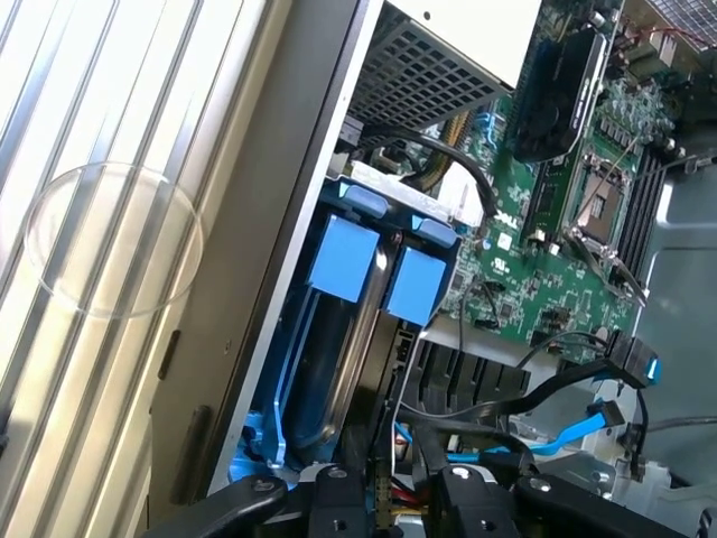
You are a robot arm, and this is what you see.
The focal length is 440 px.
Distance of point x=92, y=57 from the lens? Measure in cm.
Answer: about 26.0cm
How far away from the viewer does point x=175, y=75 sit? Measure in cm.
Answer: about 27.9cm
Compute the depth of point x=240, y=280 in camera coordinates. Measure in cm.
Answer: about 16.2cm
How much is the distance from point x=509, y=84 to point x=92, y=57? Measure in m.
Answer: about 0.241m
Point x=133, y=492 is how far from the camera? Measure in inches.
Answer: about 11.1in
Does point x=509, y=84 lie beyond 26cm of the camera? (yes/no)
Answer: no
